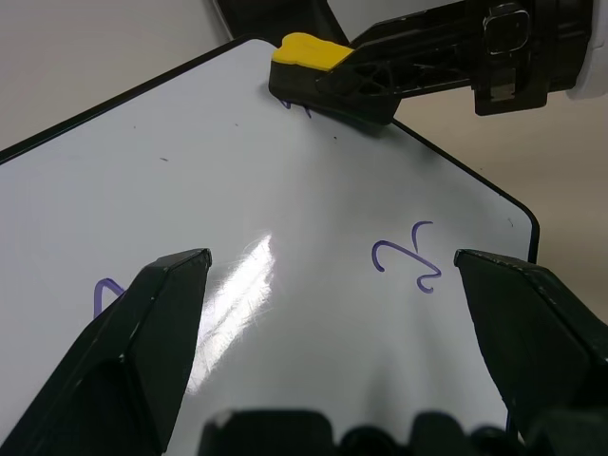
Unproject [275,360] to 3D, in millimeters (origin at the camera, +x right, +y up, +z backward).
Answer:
(-9, -42, -121)

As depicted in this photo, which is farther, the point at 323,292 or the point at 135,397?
the point at 323,292

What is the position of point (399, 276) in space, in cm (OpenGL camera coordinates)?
(4.1, -2.1, -16.3)

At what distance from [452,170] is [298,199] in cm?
10.3

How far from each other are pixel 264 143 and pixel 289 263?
0.222 ft

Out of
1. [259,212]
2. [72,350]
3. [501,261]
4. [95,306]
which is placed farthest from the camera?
[259,212]

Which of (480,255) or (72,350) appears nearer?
(72,350)

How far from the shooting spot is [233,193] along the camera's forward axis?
6.17 inches

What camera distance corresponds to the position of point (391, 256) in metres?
0.169

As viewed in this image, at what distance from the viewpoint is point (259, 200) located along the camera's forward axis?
0.160 m

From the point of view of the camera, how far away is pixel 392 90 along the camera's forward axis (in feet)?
0.537

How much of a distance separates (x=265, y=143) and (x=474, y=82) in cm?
9.4

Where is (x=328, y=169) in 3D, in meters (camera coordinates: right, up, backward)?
(0.012, 0.030, -0.185)

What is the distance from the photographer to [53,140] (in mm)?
133

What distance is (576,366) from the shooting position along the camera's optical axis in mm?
62

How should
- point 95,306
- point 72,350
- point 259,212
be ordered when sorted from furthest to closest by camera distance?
1. point 259,212
2. point 95,306
3. point 72,350

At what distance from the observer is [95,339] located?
0.202ft

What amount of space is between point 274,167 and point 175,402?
0.118 m

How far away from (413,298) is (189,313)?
101mm

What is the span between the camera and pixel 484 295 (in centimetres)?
9.0

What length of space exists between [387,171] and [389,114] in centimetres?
3.2

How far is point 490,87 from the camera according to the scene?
14.9cm

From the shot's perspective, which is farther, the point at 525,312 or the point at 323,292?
the point at 323,292
